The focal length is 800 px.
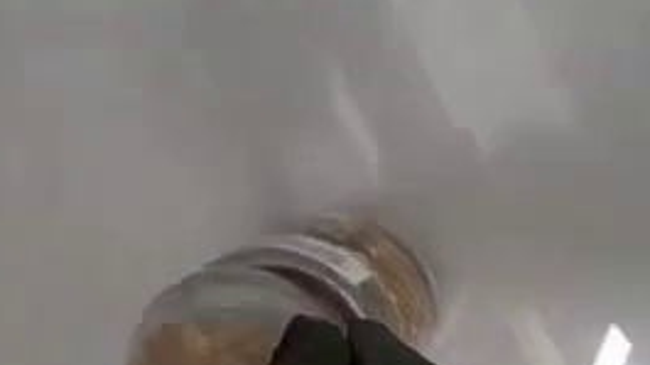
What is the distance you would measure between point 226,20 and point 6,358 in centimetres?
10.1

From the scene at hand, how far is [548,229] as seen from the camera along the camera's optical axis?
0.474 ft

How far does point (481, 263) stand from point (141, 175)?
0.074m

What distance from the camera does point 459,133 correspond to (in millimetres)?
148

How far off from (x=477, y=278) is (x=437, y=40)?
44mm

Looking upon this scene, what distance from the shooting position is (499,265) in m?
0.148

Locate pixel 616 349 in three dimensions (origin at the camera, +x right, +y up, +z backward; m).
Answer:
(0.052, -0.030, -0.143)

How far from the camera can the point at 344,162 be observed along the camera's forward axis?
15.5 cm

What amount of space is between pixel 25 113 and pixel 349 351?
0.117 meters

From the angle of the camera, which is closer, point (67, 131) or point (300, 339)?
point (300, 339)

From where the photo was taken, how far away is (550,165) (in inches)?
5.64

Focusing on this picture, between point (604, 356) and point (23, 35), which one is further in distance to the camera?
point (23, 35)

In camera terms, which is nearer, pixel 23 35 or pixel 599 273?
pixel 599 273

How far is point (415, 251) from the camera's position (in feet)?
0.501

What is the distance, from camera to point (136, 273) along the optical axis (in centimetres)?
17.4

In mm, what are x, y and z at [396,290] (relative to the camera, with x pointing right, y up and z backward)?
(13, -20, -144)

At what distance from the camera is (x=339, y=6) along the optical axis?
15.2 centimetres

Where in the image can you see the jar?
(239, 351)
